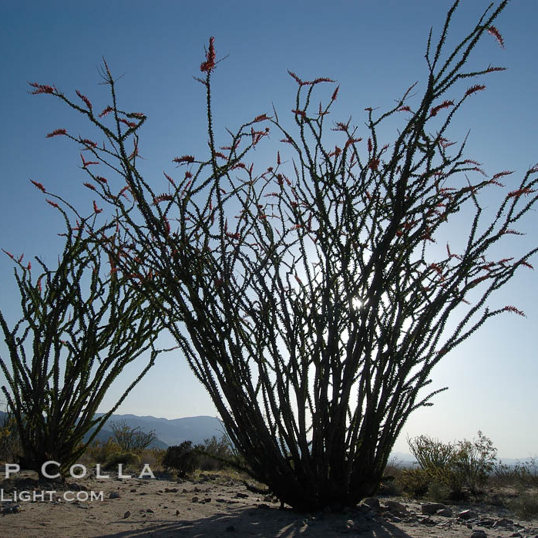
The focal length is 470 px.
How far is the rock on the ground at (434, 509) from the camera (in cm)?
429.3
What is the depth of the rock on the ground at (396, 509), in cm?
396.8
